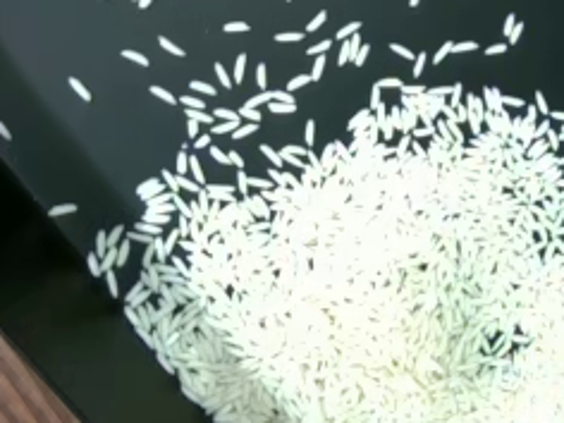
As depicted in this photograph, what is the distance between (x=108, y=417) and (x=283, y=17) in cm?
10.0

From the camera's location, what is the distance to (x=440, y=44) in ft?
0.646

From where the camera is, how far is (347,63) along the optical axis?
19.7 centimetres

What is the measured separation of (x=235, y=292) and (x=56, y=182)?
4.9 centimetres

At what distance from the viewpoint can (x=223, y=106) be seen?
198mm

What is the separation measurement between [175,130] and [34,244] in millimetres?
42

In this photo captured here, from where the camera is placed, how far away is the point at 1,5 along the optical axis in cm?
19.7

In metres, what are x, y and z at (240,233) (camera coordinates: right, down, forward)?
(-0.010, 0.006, 0.201)

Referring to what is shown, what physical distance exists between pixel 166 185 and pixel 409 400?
0.276ft

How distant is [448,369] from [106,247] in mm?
92

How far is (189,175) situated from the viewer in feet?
0.657

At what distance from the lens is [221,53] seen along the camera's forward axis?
0.197 metres

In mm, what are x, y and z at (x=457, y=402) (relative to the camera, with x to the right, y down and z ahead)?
(48, 53, 207)

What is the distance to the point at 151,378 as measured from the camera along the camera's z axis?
0.663 feet

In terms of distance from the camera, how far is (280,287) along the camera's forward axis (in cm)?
20.3

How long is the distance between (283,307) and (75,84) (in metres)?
0.072

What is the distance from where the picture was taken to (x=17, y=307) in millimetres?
176

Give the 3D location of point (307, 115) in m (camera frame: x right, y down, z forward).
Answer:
(0.007, -0.024, 0.199)
